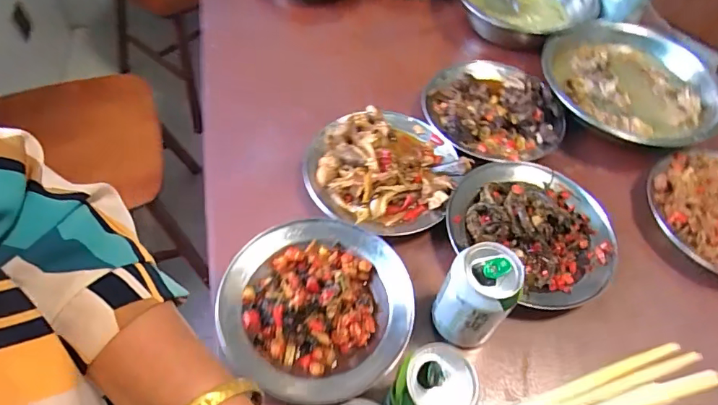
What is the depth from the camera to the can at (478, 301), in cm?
45.7
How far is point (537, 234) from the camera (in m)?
0.537
